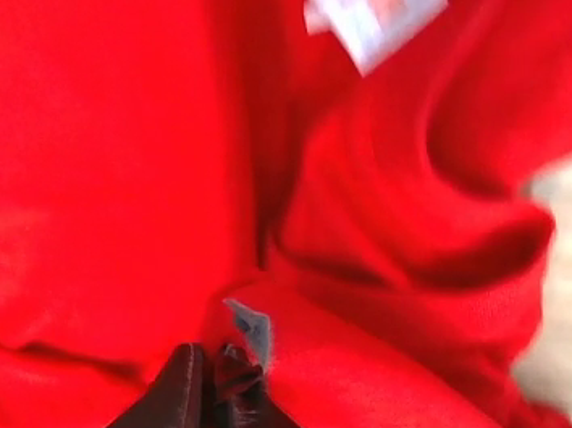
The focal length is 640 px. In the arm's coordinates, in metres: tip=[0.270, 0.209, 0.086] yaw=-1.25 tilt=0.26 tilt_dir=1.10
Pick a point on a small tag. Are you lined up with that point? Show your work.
Small tag: pixel (249, 330)
Where the gripper would land: (251, 214)
Error right in the image ≈ 0.010 m
Error up in the image ≈ 0.018 m, after correcting for the viewing angle (in raw pixels, the point is below the landing spot)
Image right, in the arm's axes = (cos(yaw), sin(yaw)) = (cos(-1.25), sin(-1.25)) = (0.315, -0.949)
Image up, in the arm's axes = (-sin(yaw), cos(yaw)) = (0.949, 0.315)
Move = error right * image right + error up * image up = 0.010 * (0.315, -0.949) + 0.018 * (0.949, 0.315) = (0.020, -0.004) m
New position = tip + move = (0.270, 0.209) + (0.020, -0.004) = (0.290, 0.205) m
Distance to move = sqrt(0.020^2 + (-0.004)^2) = 0.02040 m
Lined up (within 0.02 m)? 0.02040 >= 0.02, so no
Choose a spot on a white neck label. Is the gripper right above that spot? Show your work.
White neck label: pixel (374, 2)
Where the gripper would land: (251, 214)
Error right in the image ≈ 0.027 m
Error up in the image ≈ 0.067 m
Image right, in the arm's axes = (cos(yaw), sin(yaw)) = (cos(-1.25), sin(-1.25)) = (0.315, -0.949)
Image up, in the arm's axes = (-sin(yaw), cos(yaw)) = (0.949, 0.315)
Move = error right * image right + error up * image up = 0.027 * (0.315, -0.949) + 0.067 * (0.949, 0.315) = (0.072, -0.005) m
New position = tip + move = (0.270, 0.209) + (0.072, -0.005) = (0.342, 0.204) m
Distance to move = sqrt(0.072^2 + (-0.005)^2) = 0.072 m
Lined up (within 0.02 m)? 0.072 >= 0.02, so no
